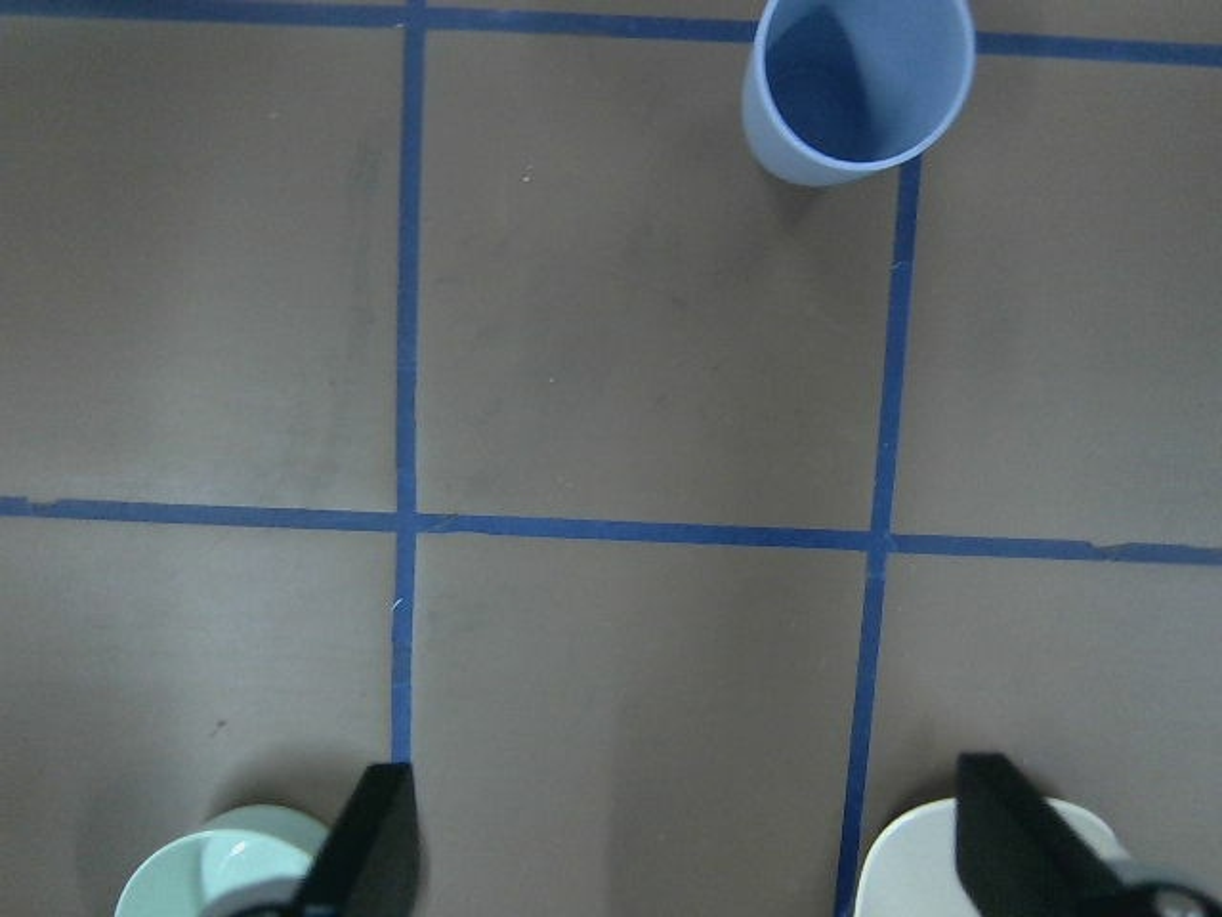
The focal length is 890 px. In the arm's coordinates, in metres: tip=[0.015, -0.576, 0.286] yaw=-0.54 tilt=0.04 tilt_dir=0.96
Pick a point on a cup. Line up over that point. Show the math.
Cup: pixel (854, 85)
Going straight down, the gripper lands at: (639, 536)
Offset right in the image ≈ 0.100 m
Offset up in the image ≈ 0.207 m
Image right, in the arm's axes = (cos(yaw), sin(yaw)) = (cos(-0.54), sin(-0.54)) = (0.858, -0.514)
Image up, in the arm's axes = (-sin(yaw), cos(yaw)) = (0.514, 0.858)
Move = offset right × image right + offset up × image up = 0.100 × (0.858, -0.514) + 0.207 × (0.514, 0.858) = (0.192, 0.126) m
Goal = tip + move = (0.015, -0.576) + (0.192, 0.126) = (0.207, -0.450) m
Length of the move = √(0.192² + 0.126²) = 0.230 m
Already lined up (within 0.02 m)? 0.230 ≥ 0.02, so no
